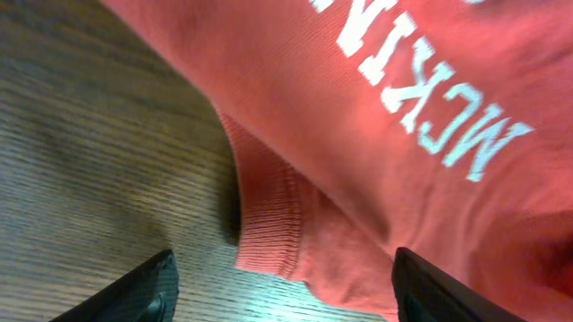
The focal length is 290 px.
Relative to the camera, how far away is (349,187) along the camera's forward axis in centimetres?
11.6

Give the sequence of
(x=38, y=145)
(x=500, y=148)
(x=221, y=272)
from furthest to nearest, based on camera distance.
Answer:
1. (x=500, y=148)
2. (x=221, y=272)
3. (x=38, y=145)

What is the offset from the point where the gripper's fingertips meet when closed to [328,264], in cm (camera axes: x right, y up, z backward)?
(1.7, -0.7, -2.1)

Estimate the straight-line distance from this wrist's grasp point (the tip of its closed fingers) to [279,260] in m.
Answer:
0.014

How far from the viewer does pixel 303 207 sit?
10.9 cm

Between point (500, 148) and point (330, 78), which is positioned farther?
point (500, 148)

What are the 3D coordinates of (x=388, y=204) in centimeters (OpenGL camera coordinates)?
(4.3, -1.8, -12.4)

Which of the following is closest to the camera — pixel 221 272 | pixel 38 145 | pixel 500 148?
pixel 38 145

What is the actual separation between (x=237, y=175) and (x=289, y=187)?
0.019 metres

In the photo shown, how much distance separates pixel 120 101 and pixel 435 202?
134 mm

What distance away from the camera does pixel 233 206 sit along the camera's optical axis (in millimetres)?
106

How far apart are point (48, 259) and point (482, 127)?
17.8cm

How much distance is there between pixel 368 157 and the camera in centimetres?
11.6

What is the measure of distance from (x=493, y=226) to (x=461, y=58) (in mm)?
91

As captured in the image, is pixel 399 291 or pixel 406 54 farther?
pixel 406 54

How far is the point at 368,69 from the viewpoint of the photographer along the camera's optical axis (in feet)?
0.351

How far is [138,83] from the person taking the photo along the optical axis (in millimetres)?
90

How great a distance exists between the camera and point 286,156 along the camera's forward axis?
105 millimetres

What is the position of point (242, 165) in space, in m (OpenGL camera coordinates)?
(-0.016, -0.001, -0.103)

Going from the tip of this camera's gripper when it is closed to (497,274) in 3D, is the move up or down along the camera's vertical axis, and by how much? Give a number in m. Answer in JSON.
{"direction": "down", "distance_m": 0.028}

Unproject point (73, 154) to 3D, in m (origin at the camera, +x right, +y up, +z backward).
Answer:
(-0.065, 0.002, -0.087)

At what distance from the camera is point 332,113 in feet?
0.349

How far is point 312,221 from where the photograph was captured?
11.1 centimetres

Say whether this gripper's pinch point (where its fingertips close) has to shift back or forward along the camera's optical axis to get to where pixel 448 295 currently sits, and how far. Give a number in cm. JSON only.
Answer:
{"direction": "back", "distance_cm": 3.1}

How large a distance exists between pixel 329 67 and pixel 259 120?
0.030 metres

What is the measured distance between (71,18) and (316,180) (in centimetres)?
9.1
